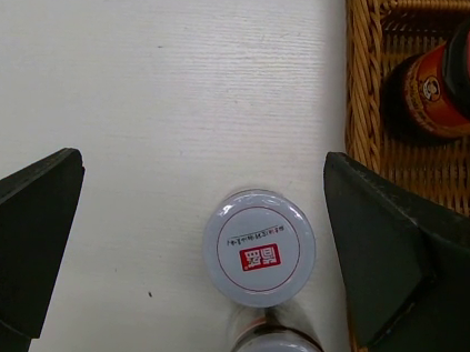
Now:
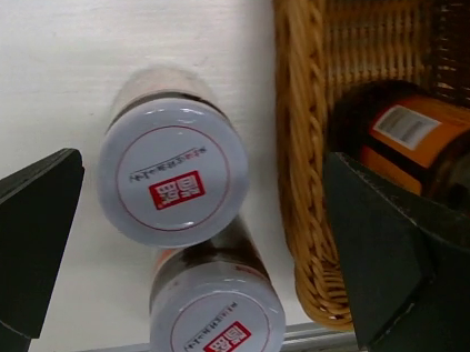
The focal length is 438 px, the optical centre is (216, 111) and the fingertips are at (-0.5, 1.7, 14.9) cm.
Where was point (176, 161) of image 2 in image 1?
[261, 234]
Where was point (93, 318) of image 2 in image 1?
out of view
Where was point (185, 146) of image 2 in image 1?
[269, 223]
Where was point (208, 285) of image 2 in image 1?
[276, 346]
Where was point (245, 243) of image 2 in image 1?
[312, 335]
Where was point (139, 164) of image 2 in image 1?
[235, 232]
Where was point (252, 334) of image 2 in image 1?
out of view
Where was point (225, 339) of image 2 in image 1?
out of view
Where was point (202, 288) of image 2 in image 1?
[272, 347]
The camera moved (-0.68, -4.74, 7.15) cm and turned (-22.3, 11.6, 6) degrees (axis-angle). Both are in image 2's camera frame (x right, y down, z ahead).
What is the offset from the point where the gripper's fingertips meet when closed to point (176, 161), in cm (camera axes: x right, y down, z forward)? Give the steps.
Same point in image 1: (261, 234)
Lens distortion: small
Without the rotation = (261, 234) rotated by (22.3, -11.6, -6) degrees = (174, 59)
Shift in y = 59 - 161 = -102 px
Pixels from centre = 59 - 111 = -52 px
Depth = (focal length × move down - pixels from centre × move ahead) / shift = (438 × (-4.74) - (-52) × 7.15) / (-102) = (-2076.12 - (-371.8)) / (-102) = -1704.32 / (-102) = 16.7 cm
Right of the camera = (x - centre x) × depth / focal length = (176 - 216) × 16.7 / 438 = -1.5 cm
Down from the camera = (y - centre y) × depth / focal length = (161 - 111) × 16.7 / 438 = 1.9 cm
Offset = (right, down, depth) - fingertips = (-1.5, 1.9, 16.7) - (-0.5, 1.7, 14.9) = (-1.0, 0.2, 1.8) cm
Is that point where the fingertips would close? maybe
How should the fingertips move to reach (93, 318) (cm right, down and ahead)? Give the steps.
Same point in image 1: out of view, so can't triangulate
Depth by eye ≈ 28.8 cm
Right of the camera = (x - centre x) × depth / focal length = (93 - 216) × 28.8 / 438 = -8.1 cm
Down from the camera = (y - centre y) × depth / focal length = (318 - 111) × 28.8 / 438 = 13.6 cm
Offset = (right, down, depth) - fingertips = (-8.1, 13.6, 28.8) - (-0.5, 1.7, 14.9) = (-7.6, 11.9, 13.9) cm
Is that point where the fingertips would close? no
